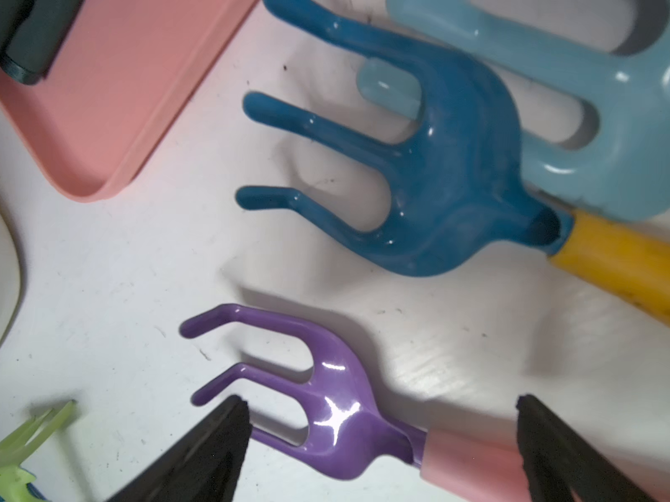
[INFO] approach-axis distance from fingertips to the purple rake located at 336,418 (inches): 0.9
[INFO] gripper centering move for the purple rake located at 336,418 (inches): left 0.8 and down 1.4
